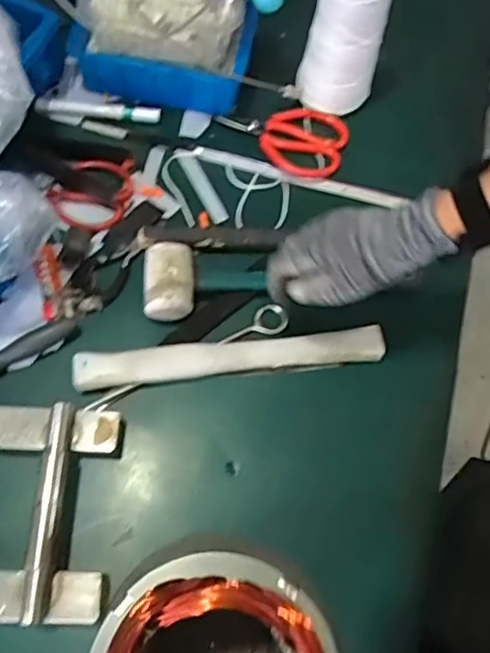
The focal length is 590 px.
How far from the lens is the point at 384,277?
469mm

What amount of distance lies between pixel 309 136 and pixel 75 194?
27.2cm

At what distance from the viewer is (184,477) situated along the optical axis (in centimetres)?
55.0

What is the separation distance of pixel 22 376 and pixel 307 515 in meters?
0.304

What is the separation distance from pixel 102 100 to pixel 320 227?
0.355 m

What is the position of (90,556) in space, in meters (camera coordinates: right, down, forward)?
(-0.136, 0.202, 0.519)

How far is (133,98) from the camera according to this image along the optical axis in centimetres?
69.2

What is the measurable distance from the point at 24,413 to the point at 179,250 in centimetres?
21.1

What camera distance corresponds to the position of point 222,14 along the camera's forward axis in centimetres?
62.8

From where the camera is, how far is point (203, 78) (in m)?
0.637

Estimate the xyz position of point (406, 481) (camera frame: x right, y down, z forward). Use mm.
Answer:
(150, 144, 552)

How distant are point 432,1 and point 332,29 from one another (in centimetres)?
28.2

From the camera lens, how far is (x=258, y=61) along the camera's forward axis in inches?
30.95

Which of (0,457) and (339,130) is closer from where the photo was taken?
(0,457)

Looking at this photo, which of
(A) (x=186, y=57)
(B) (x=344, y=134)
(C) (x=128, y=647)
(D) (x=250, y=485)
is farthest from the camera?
(B) (x=344, y=134)

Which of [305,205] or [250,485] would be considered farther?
[305,205]

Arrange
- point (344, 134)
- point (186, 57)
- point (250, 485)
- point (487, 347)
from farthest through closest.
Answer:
point (487, 347)
point (344, 134)
point (186, 57)
point (250, 485)

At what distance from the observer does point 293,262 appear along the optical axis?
1.615 ft

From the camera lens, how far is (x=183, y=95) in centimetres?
67.2

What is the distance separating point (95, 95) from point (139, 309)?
280mm

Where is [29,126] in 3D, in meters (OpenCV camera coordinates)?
(-0.227, -0.210, 0.622)

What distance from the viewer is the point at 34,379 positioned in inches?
22.80

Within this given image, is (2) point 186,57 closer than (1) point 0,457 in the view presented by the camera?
No
